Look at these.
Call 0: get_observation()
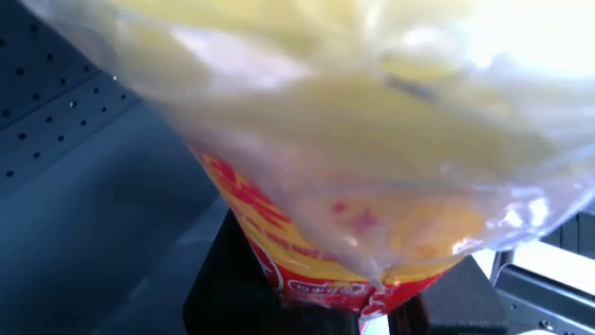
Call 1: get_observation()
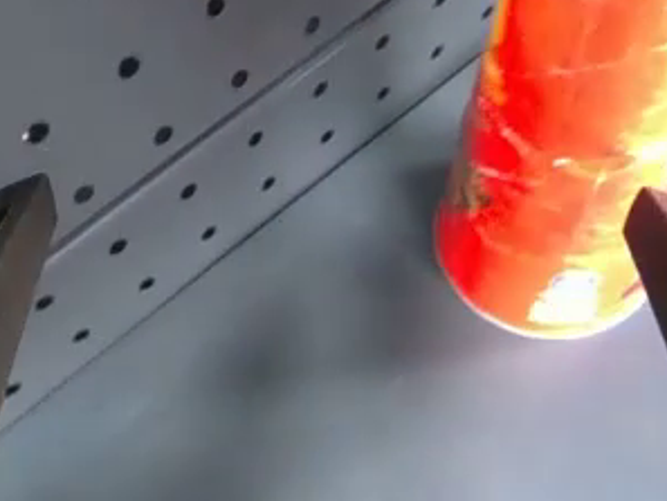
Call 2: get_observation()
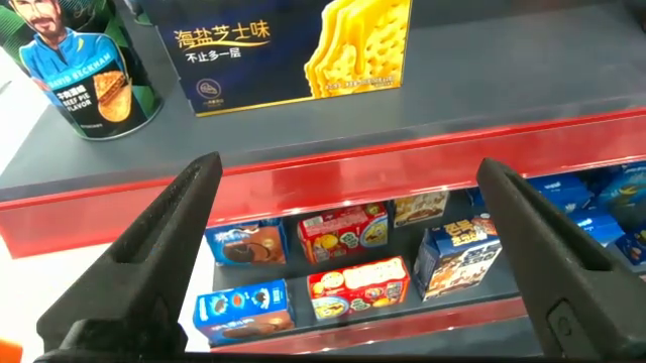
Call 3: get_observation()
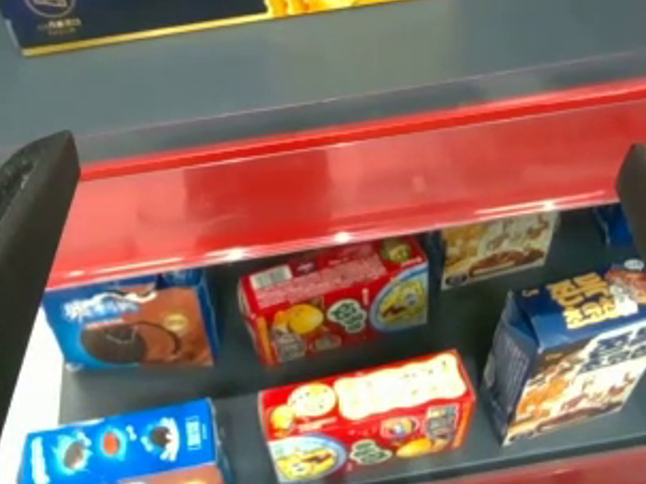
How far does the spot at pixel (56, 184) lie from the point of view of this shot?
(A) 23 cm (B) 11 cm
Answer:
(B) 11 cm
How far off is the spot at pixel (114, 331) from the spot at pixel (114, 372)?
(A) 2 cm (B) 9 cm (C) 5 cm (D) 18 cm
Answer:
(C) 5 cm
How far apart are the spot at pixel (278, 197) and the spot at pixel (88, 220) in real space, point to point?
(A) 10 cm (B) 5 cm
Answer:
(B) 5 cm
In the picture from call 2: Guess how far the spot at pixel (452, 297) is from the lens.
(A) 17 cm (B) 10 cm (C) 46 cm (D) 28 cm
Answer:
(C) 46 cm
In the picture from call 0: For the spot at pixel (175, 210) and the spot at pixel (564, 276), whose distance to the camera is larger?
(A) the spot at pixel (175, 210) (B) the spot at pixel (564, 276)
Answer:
(B) the spot at pixel (564, 276)
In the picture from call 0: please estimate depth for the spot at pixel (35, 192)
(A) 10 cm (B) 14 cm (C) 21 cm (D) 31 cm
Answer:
(D) 31 cm
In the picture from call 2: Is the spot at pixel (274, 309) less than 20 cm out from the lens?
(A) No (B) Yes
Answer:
(A) No
